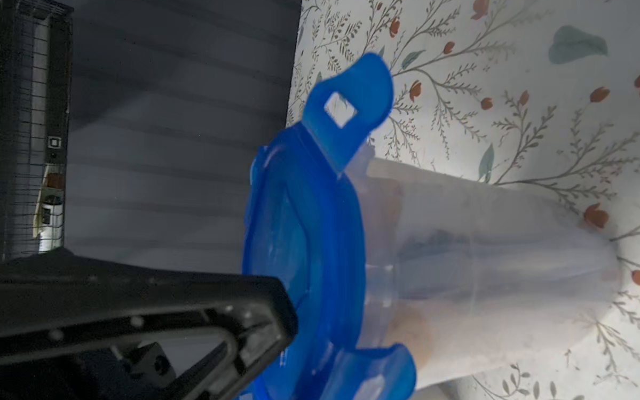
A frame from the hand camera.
Q1. What's the 3D distance the point at (142,328) to the point at (70,217)? No need to be exact. Write numbers in words.
A1. twenty-three inches

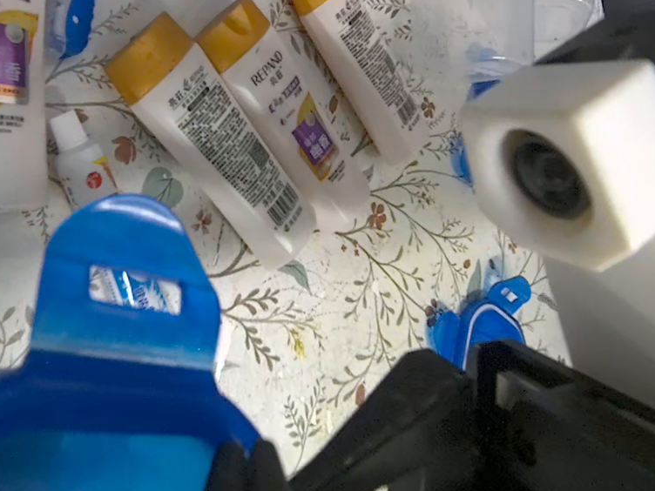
Q2. What's the 3D distance the bottles seen at (237,128) to the point at (461,379)? No need to be exact. Write numbers in words.
A2. six inches

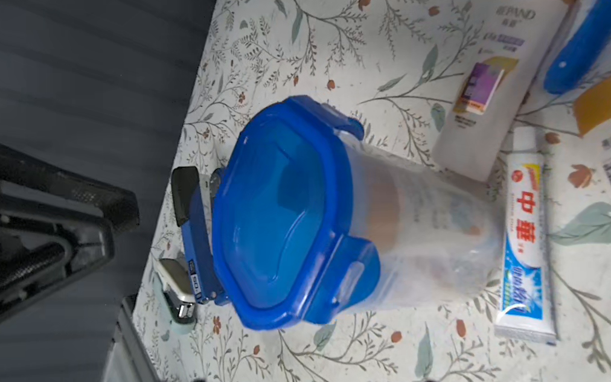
Q3. What's the 3D distance the toothpaste tube seen at (526,243) to the point at (170,122)? No need to be exact. Write numbers in words.
A3. twenty-four inches

